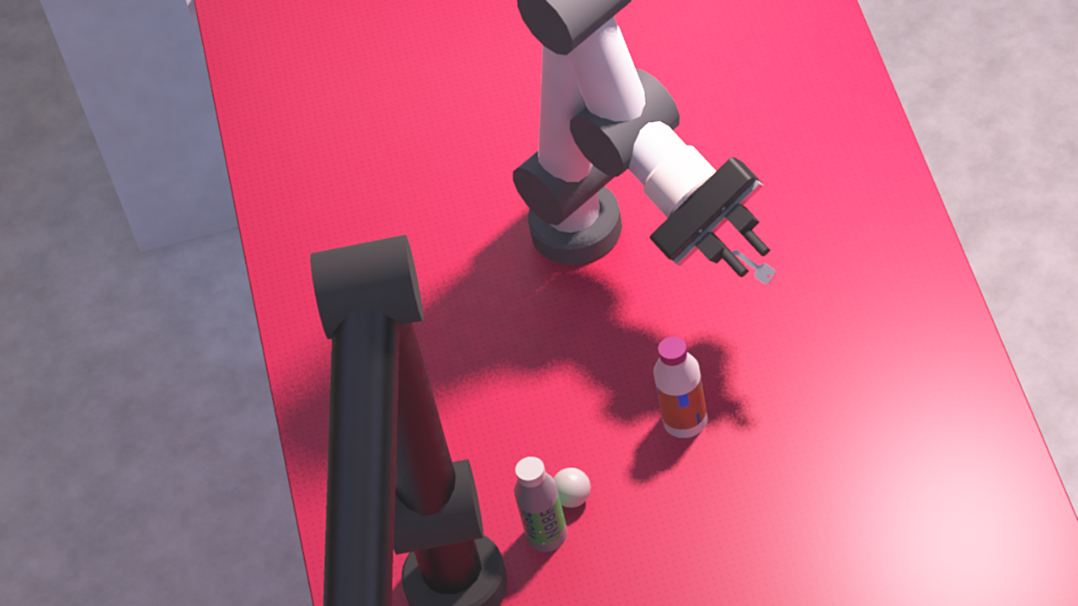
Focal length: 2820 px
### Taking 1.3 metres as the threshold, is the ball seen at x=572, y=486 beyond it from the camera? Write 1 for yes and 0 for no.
1

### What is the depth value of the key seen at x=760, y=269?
3.02 metres.

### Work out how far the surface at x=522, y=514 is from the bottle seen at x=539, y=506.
0.03 metres.

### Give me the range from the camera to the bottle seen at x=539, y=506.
2.97 metres.

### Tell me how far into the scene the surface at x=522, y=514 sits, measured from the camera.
3.00 metres.

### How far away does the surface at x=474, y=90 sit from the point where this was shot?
3.49 metres.

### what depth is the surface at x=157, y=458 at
4.20 metres.

